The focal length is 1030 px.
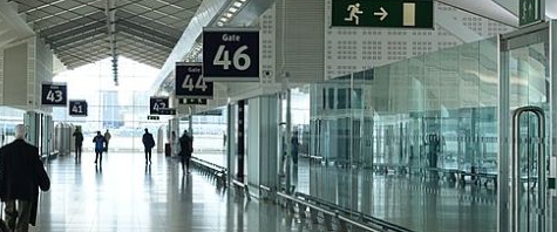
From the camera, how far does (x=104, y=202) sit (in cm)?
2020

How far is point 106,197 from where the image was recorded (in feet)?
71.2

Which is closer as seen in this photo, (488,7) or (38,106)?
(488,7)

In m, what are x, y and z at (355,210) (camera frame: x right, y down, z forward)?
(1.08, 1.33, 14.78)

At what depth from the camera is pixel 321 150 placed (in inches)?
685

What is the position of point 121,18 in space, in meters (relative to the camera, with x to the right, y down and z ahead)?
(-6.84, -4.28, 44.72)

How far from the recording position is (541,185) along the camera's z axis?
8511mm

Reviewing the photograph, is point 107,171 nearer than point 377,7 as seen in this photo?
No

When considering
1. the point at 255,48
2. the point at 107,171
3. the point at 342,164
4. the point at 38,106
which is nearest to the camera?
the point at 342,164

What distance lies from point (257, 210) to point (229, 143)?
9337 mm

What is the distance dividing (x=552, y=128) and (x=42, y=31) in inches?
1608

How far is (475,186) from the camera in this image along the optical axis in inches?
400

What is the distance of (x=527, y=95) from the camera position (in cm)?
874

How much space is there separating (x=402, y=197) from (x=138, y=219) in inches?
210

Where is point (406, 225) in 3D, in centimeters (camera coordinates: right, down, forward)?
(149, 129, 1240)

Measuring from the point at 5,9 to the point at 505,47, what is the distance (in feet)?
85.2

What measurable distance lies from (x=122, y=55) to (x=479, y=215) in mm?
59815

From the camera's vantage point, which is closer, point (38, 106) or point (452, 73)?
point (452, 73)

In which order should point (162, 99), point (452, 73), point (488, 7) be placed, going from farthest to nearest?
point (162, 99), point (488, 7), point (452, 73)

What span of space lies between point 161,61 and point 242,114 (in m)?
41.9

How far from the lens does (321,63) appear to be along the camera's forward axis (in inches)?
1073

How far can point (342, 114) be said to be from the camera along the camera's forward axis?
1581cm

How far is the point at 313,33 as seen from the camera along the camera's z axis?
27280 millimetres
